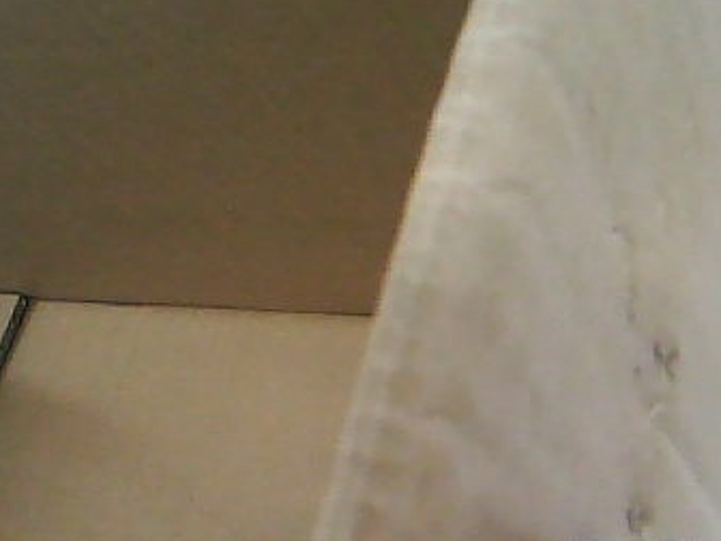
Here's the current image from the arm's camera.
Camera-to-spot at x=7, y=374 range?
Options: 221mm | 411mm
Answer: 411mm
Camera-to-spot at x=631, y=381 range?
Options: 67mm | 125mm | 19mm | 36mm
Answer: 125mm
Camera-to-spot at x=432, y=353 range?
Options: 124mm | 84mm | 57mm
Answer: 84mm
Camera-to-spot at x=447, y=125 range?
Options: 94mm | 196mm | 45mm
Answer: 94mm
Camera-to-spot at x=71, y=11 range?
Options: 247mm | 105mm | 161mm
Answer: 247mm
